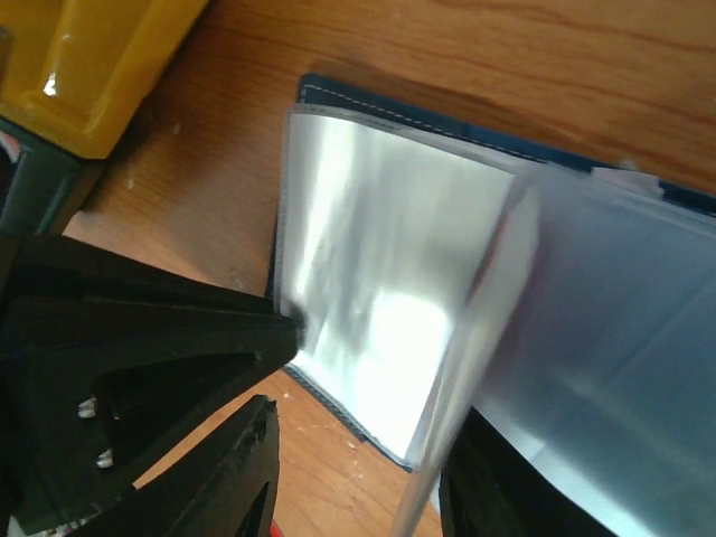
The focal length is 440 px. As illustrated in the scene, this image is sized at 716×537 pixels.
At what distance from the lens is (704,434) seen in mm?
83

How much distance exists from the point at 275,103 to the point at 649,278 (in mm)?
118

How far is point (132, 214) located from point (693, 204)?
0.230 metres

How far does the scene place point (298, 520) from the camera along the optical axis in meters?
0.187

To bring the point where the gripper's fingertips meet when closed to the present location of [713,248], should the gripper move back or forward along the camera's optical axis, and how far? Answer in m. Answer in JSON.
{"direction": "back", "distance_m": 0.018}

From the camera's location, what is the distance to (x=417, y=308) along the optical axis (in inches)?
4.60

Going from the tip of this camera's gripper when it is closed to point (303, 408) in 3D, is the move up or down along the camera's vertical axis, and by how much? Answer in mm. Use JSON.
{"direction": "down", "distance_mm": 22}

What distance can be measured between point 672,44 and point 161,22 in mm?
125

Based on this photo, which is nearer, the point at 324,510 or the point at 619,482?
the point at 619,482

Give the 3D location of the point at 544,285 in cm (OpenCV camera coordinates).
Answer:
(4.1, 0.4, 9.7)

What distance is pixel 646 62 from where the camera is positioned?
82 millimetres

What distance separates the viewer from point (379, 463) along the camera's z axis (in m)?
0.148

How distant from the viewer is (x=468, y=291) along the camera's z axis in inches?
4.21

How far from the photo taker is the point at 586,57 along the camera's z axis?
0.288 ft

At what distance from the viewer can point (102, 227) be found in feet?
0.823

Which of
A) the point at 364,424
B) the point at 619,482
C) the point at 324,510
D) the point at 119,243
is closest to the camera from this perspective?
the point at 619,482

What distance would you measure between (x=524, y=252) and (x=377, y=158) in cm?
4.2

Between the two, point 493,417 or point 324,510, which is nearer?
point 493,417

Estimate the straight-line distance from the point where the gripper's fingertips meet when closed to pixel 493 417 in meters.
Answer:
0.037

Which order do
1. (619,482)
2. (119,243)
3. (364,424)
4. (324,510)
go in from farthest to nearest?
(119,243) → (324,510) → (364,424) → (619,482)

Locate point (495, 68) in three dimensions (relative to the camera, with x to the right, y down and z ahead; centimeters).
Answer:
(3.1, -4.5, 9.9)

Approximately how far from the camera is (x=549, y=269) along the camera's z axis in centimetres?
9.5

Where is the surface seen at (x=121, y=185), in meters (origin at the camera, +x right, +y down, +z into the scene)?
(-0.123, -0.042, 0.226)

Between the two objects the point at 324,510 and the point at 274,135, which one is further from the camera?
the point at 324,510

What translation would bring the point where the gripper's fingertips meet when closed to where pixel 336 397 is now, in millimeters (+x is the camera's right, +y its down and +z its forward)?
(-9, 13, 55)

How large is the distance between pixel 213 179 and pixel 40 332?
0.094m

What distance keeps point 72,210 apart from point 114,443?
0.421 feet
